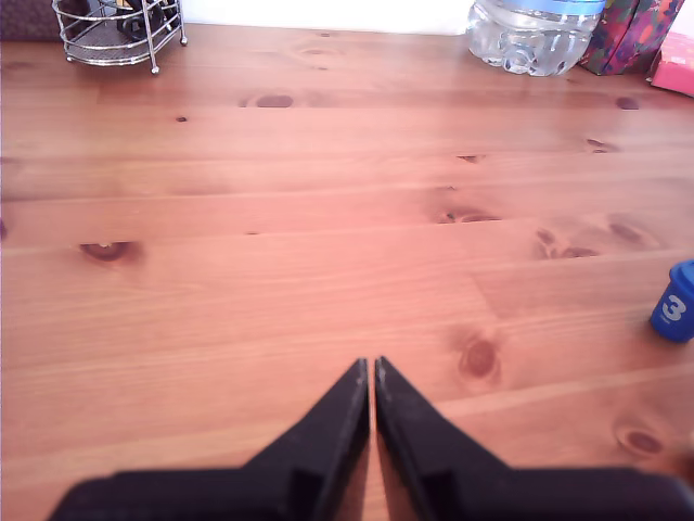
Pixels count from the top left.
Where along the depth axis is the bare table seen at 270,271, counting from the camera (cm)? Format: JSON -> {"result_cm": 29.8}
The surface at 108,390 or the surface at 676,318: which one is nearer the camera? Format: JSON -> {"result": "surface at 108,390"}
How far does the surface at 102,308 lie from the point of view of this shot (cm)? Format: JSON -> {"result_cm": 26.2}
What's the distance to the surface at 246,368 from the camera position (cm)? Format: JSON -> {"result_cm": 24.5}
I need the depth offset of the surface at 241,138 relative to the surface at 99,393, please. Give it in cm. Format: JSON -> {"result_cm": 18.5}
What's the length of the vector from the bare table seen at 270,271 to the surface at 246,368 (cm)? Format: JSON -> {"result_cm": 7.1}
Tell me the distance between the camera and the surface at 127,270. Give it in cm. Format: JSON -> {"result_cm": 28.5}
